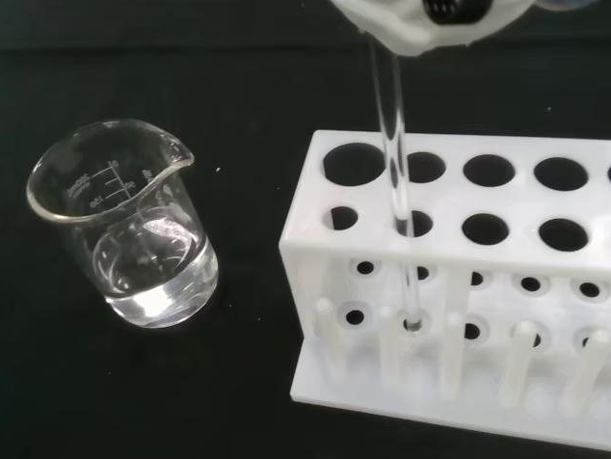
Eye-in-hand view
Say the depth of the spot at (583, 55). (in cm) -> 43.0 cm
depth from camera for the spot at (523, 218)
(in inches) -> 9.3 in
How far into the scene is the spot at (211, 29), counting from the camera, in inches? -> 20.6 in
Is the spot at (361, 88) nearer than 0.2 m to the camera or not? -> no
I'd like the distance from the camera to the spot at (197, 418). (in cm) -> 29.7 cm
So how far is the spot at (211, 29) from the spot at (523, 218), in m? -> 0.375 m
